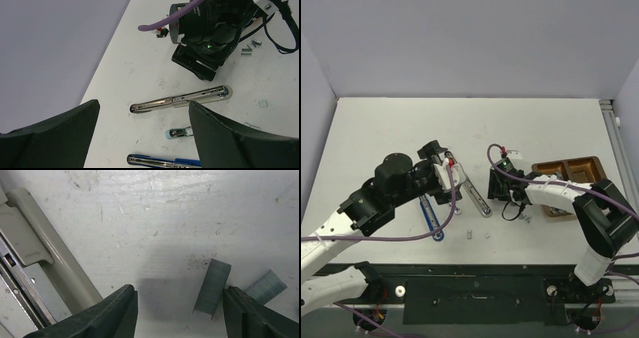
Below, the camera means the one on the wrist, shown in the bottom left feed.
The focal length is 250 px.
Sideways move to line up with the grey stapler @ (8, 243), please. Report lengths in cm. 9.4 cm to the left
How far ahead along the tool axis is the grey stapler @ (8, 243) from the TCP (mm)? 12 mm
